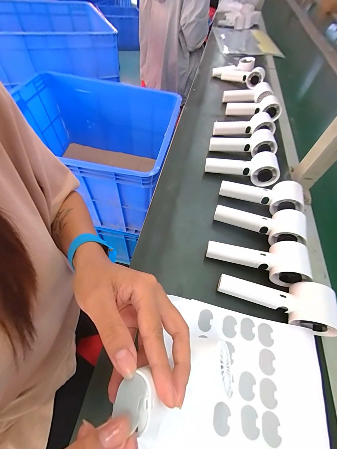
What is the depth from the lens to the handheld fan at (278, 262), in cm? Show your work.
Edges: (205, 256), (308, 256)
Real size parallel to the image plane ≈ 17.1 cm
Size in the image = 308 − 205 = 103 px
Focal length ≈ 200 px
Depth = focal length × real size / size in the image = 200 × 17.1 / 103 = 33.2 cm
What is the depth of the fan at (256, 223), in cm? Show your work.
Edges: (214, 219), (306, 226)
Real size parallel to the image plane ≈ 17.2 cm
Size in the image = √((306 − 214)² + (226 − 219)²) = 92 px
Depth = focal length × real size / size in the image = 200 × 17.2 / 92 = 37.4 cm
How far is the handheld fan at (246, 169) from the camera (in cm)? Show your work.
Edges: (204, 171), (278, 163)
Real size parallel to the image plane ≈ 17.0 cm
Size in the image = √((278 − 204)² + (171 − 163)²) = 74 px
Depth = focal length × real size / size in the image = 200 × 17.0 / 74 = 45.9 cm
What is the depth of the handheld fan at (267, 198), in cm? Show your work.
Edges: (219, 194), (303, 194)
Real size parallel to the image plane ≈ 17.2 cm
Size in the image = 303 − 219 = 84 px
Depth = focal length × real size / size in the image = 200 × 17.2 / 84 = 41.0 cm
